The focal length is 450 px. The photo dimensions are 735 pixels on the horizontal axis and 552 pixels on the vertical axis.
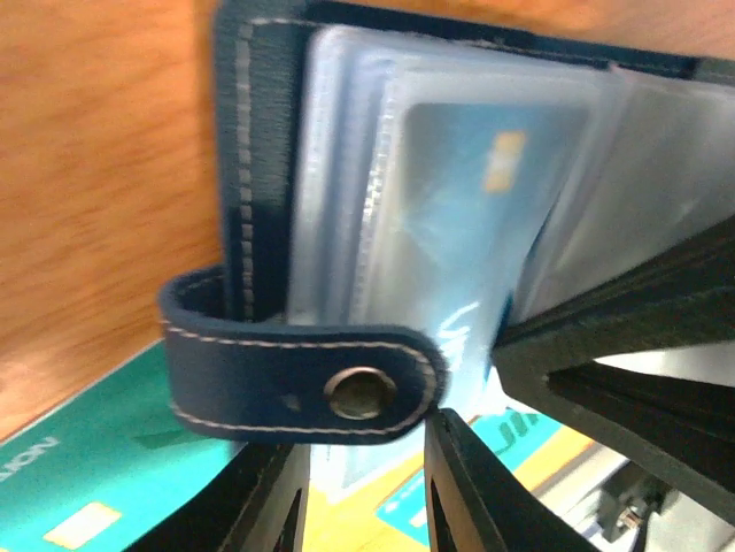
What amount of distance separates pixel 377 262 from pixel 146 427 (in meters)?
0.05

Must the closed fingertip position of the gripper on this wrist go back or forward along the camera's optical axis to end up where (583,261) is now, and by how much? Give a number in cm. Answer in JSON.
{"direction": "forward", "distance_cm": 1.9}

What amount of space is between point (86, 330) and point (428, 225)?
6.0cm

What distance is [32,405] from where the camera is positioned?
7.2cm

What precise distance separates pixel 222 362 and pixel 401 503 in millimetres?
108

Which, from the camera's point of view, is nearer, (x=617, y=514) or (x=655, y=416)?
(x=655, y=416)

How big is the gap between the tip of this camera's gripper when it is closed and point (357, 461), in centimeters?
1.9

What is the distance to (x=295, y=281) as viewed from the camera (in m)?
0.08

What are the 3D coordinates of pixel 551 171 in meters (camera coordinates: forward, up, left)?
(0.096, 0.022, -0.040)

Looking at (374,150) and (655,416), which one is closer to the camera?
(374,150)

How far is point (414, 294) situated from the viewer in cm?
9.0

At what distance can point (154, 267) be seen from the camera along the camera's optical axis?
7.1 centimetres

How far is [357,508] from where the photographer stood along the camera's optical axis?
5.31 inches

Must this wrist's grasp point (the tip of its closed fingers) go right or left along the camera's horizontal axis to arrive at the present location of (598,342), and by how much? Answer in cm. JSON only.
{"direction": "right", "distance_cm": 4.8}

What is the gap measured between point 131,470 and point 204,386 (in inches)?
1.49

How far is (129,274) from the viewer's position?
7.0 centimetres

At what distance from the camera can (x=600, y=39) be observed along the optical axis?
0.09 metres

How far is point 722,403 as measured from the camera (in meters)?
0.10

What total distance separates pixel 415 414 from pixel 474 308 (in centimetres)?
3.9

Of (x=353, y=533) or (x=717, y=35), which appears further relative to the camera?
(x=353, y=533)

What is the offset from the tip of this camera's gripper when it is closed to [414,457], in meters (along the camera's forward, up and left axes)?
(0.040, -0.022, -0.015)

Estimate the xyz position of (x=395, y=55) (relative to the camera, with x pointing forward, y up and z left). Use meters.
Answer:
(0.065, 0.032, -0.005)

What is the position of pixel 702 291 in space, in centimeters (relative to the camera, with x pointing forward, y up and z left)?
(7.6, -0.3, -5.7)

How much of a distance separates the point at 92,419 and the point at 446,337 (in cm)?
7.2

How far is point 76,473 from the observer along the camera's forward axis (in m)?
0.08

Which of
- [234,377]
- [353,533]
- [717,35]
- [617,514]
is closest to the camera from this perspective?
[234,377]

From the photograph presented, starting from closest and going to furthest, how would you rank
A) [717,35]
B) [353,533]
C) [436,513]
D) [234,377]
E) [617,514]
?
[234,377], [436,513], [717,35], [353,533], [617,514]
